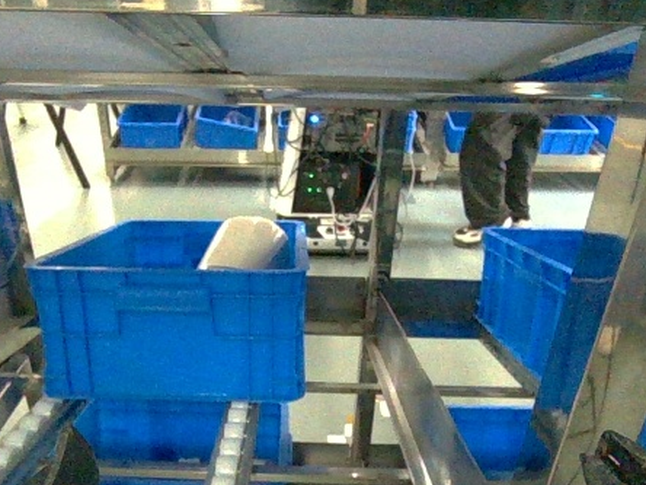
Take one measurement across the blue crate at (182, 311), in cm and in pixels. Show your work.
True size ≈ 29.8 cm
Edges: (40, 311), (303, 311)
Apparent size = 303 − 40 = 263 px
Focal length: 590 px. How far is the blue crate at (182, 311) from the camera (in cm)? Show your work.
Distance from the camera = focal length × true size / apparent size = 590 × 29.8 / 263 = 66.9 cm
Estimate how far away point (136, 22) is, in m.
0.23
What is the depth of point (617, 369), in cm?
26.6
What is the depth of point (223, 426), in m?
0.68
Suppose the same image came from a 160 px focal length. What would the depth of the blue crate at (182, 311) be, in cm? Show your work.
Distance from the camera = focal length × true size / apparent size = 160 × 29.8 / 263 = 18.1 cm
